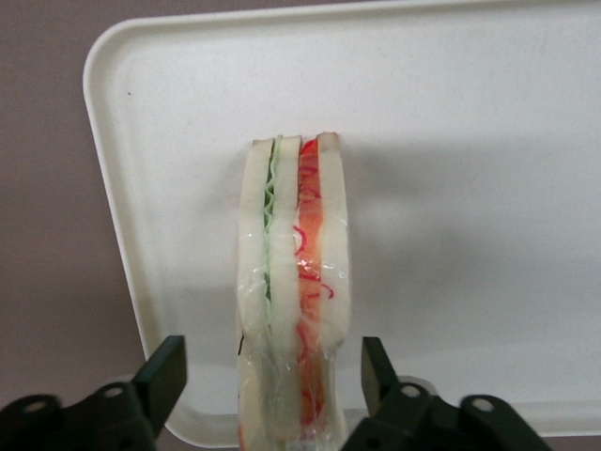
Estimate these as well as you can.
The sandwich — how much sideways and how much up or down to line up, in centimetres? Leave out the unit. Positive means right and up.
(0.8, 3.5)
